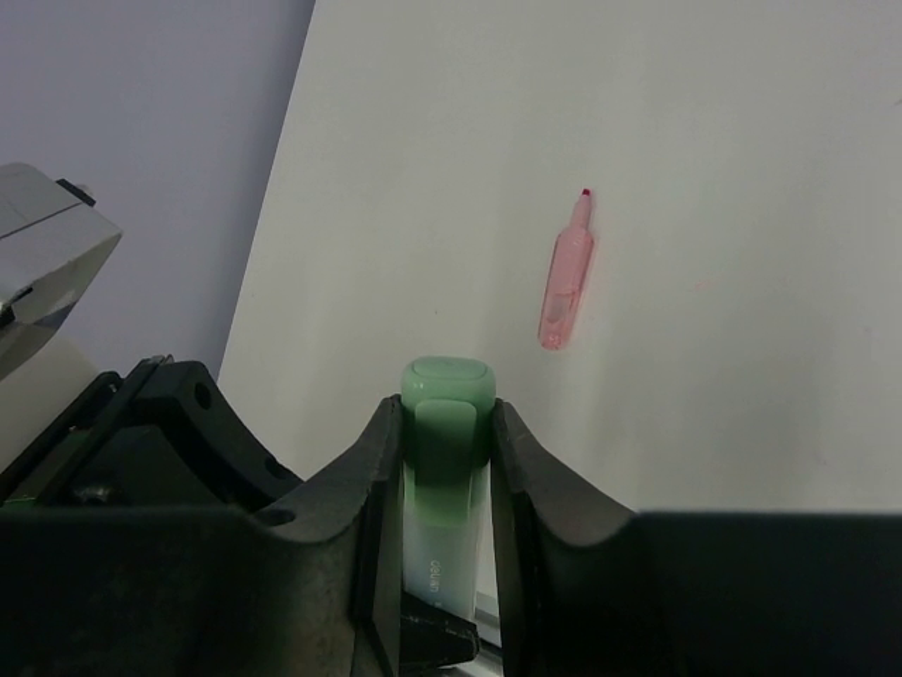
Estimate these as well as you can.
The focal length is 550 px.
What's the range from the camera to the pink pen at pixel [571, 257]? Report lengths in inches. 15.2
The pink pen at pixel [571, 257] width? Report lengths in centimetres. 2.5
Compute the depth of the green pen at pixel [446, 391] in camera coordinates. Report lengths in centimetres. 12.7
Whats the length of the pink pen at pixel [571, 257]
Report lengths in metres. 0.118
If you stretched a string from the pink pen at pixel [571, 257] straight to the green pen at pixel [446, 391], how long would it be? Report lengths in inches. 11.1
